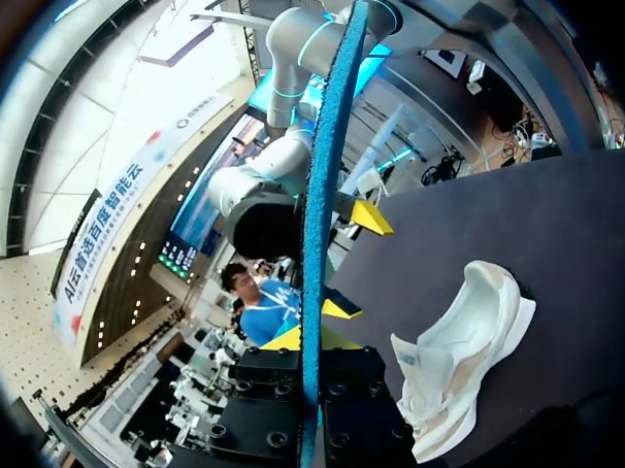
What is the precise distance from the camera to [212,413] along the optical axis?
100.2 centimetres

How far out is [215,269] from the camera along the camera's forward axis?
7.286 metres

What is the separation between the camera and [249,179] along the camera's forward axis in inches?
12.79

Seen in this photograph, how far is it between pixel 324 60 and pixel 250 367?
1.370ft

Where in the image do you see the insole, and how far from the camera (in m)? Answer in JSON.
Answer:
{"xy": [316, 197], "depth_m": 0.061}

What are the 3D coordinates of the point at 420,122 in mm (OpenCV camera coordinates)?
(1278, -1347, 2126)

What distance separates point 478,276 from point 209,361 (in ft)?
20.307

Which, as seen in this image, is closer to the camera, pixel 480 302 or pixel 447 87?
pixel 480 302

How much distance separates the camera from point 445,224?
1.510ft

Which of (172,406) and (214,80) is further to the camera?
(214,80)

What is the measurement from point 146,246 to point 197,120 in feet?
15.335

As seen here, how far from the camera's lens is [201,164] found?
690.8 centimetres

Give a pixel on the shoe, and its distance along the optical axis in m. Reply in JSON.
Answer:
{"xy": [458, 352], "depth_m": 0.207}

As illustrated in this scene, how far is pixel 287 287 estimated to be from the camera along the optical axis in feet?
5.086

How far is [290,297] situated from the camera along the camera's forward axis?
1.451 meters

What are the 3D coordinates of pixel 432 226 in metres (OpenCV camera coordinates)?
(0.313, -0.023, 0.509)

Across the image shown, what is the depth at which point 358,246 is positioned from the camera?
3.129 feet

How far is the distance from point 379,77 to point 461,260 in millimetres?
1737

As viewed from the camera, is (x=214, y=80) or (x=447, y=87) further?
(x=214, y=80)
